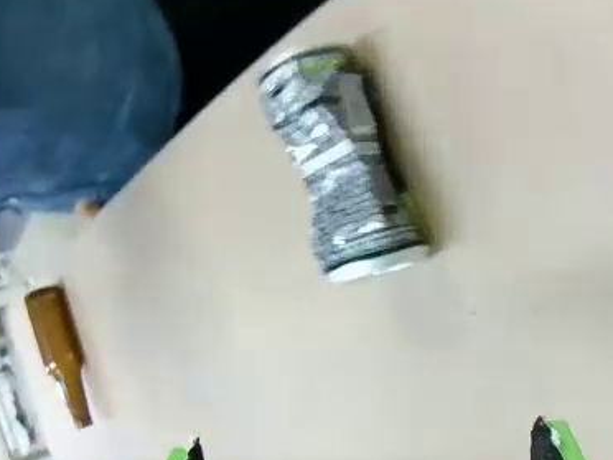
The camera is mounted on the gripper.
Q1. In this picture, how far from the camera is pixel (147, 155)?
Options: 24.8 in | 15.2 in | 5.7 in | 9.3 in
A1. 24.8 in

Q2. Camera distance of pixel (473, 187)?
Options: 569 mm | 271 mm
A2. 271 mm

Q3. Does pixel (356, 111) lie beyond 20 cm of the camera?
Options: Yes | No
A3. Yes

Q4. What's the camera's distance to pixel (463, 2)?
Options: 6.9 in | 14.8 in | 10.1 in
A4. 10.1 in

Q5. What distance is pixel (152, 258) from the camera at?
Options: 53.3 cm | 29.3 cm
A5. 53.3 cm

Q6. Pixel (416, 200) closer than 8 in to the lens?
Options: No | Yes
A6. No

